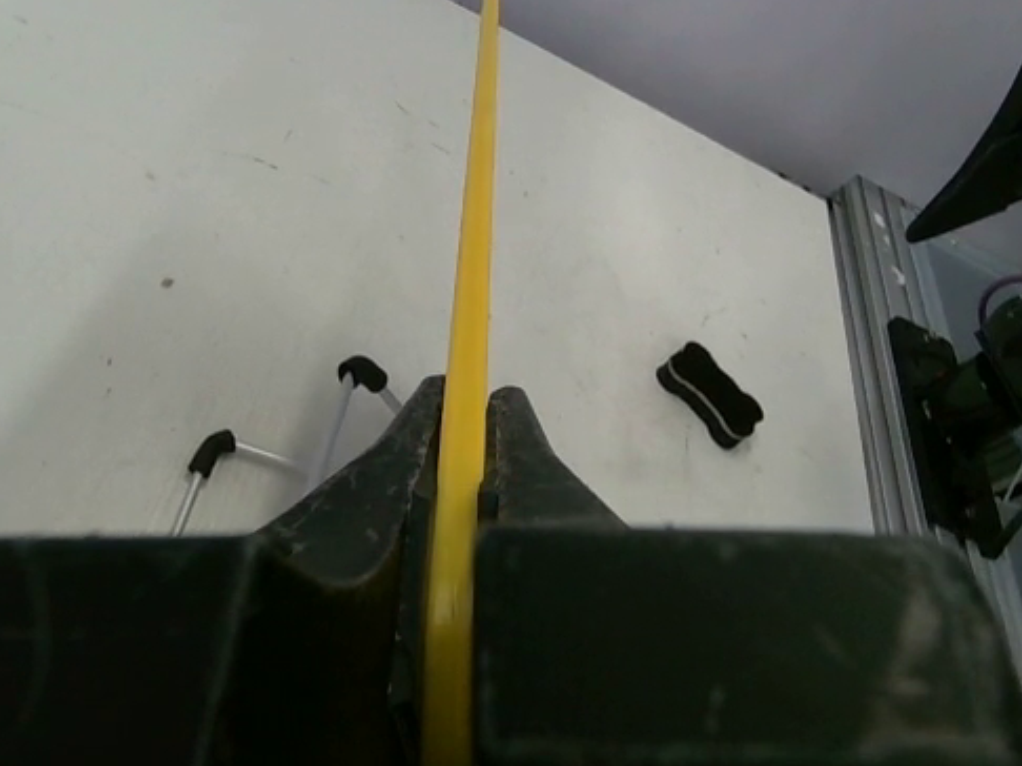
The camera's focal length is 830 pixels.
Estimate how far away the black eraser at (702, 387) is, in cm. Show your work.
Real size ≈ 7.2 cm
Endpoints: (670, 355), (749, 434)
Size in the image = √((749 - 670)² + (434 - 355)²) = 112 px
Depth = focal length × real size / size in the image = 830 × 7.2 / 112 = 53.4 cm
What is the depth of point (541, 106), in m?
0.682
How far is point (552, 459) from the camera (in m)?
0.107
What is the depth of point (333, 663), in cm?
5.1
